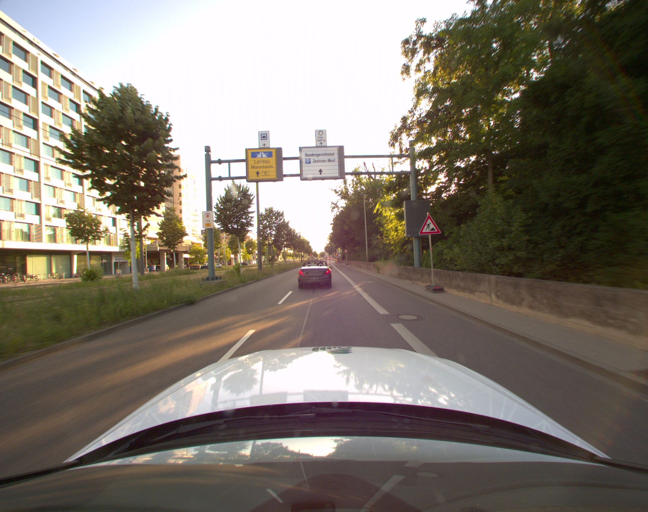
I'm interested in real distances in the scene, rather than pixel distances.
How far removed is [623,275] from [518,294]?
1721mm

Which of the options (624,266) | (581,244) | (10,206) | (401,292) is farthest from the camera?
(10,206)

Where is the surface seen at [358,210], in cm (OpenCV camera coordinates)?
(396, -563, 3163)

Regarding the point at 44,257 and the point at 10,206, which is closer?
the point at 10,206

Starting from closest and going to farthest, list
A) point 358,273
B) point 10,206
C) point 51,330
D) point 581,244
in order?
point 51,330 < point 581,244 < point 358,273 < point 10,206

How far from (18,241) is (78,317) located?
1631 inches

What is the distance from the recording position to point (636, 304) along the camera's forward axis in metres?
3.43

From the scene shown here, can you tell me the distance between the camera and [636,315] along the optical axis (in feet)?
11.3

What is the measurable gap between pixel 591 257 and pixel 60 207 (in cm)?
5385

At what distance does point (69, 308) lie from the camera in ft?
20.2

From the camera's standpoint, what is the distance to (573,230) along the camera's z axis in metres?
6.21

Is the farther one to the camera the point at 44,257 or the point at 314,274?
the point at 44,257

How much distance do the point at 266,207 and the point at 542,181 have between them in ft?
82.8

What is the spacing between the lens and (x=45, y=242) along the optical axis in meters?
32.8

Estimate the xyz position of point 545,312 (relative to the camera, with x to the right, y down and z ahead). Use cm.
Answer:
(437, 114, 487)

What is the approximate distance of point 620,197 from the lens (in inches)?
199

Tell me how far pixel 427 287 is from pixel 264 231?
66.2 ft

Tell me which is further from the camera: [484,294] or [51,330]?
[484,294]

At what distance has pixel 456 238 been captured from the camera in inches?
462

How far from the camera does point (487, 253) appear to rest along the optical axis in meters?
7.91

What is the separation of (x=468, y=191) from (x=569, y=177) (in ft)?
24.6

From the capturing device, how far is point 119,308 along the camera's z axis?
6.07m

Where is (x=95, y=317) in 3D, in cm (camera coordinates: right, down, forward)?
(-508, 135, 527)
